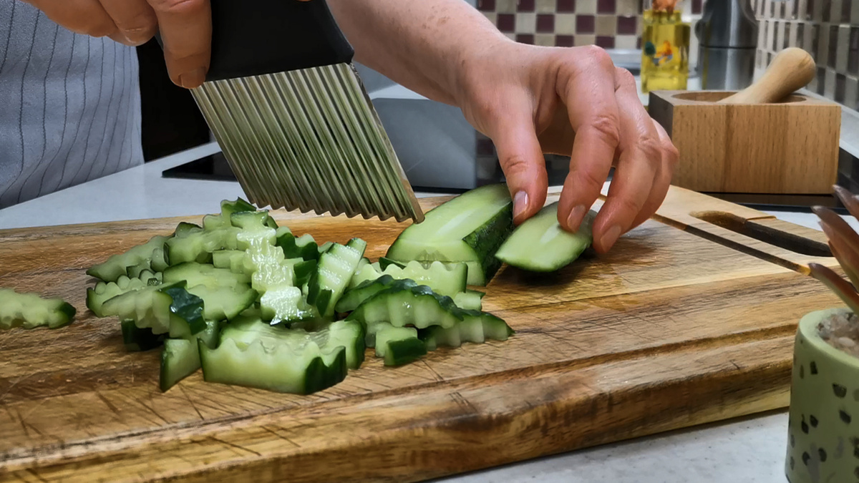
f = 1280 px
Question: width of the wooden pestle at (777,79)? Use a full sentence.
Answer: A grasp on the wooden pestle at (777,79) requires a jaw opening of about 26 millimeters.

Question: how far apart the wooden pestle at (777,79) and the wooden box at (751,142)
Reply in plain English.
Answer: Straight-line distance, the wooden pestle at (777,79) to the wooden box at (751,142): 80 millimeters.

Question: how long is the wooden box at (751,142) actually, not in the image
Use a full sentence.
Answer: In the real world, the longest dimension of the wooden box at (751,142) is about 126 millimeters.

